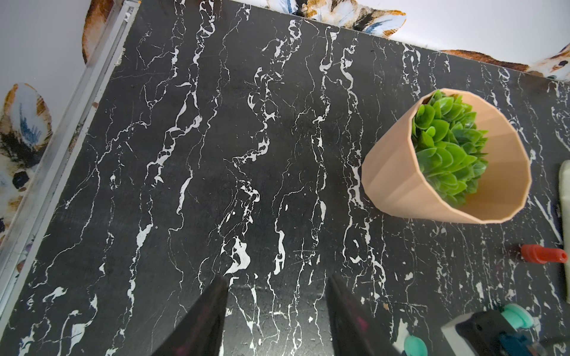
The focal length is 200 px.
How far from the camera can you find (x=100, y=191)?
25.4cm

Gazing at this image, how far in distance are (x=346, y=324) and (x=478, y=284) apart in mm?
359

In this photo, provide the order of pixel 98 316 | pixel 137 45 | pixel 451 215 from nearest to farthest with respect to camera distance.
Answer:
pixel 451 215, pixel 98 316, pixel 137 45

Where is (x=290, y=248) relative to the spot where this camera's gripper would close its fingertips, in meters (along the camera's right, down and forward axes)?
(0.015, 0.043, 0.171)

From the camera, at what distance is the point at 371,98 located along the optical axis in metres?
0.348

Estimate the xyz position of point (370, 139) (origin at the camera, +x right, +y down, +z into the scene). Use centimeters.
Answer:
(14.9, -5.2, 32.6)

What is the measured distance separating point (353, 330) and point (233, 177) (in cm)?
23.9

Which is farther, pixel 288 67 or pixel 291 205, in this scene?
pixel 288 67

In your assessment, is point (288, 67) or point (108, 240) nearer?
point (108, 240)

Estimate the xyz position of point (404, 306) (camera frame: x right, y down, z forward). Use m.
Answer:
(0.168, 0.166, 0.266)

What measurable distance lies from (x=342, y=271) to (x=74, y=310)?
1.035 ft

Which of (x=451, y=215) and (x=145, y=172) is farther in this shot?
(x=145, y=172)

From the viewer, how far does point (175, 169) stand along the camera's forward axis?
27.3cm

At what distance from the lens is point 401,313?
264 mm

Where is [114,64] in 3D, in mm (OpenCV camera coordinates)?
(-248, -155, 301)

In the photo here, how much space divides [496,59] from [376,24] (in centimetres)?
27.9

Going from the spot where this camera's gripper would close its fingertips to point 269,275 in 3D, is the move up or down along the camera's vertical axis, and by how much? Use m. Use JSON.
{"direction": "down", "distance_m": 0.072}

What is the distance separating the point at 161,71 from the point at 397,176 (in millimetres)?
355

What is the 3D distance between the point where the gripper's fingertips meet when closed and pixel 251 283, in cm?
17.6

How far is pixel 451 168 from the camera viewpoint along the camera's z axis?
0.630ft

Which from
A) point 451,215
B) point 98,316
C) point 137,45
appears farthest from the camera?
point 137,45

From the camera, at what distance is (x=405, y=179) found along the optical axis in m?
0.201

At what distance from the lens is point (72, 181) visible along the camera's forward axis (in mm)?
253

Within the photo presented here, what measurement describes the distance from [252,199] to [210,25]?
29.0cm

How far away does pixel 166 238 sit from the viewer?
9.83 inches

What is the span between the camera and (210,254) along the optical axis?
0.826 feet

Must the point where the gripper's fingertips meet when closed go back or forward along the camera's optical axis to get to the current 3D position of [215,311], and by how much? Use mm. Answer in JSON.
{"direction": "back", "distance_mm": 17}
